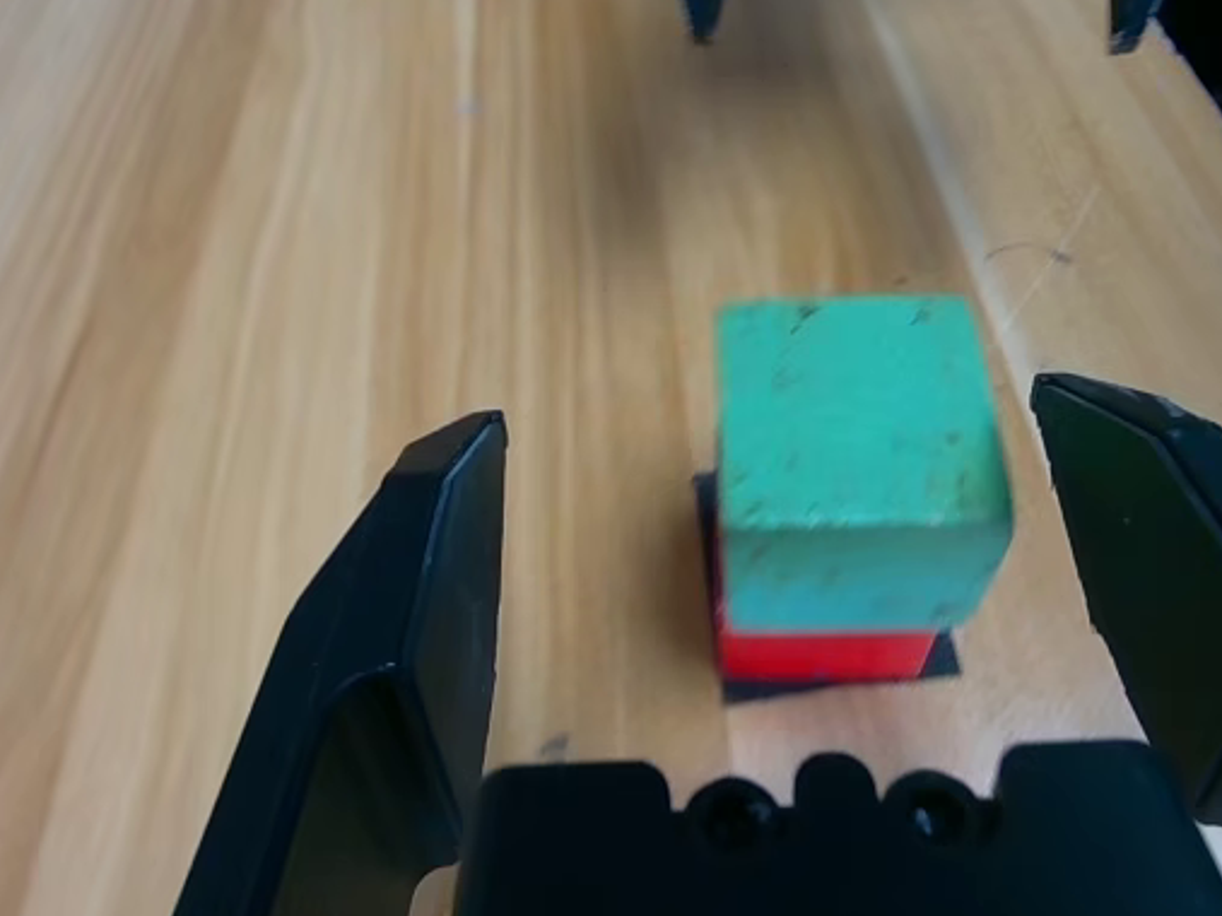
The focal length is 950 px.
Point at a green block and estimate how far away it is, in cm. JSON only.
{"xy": [866, 521], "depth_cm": 13.2}
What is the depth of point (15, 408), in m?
0.255
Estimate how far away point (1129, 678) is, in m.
0.100
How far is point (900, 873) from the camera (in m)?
0.056
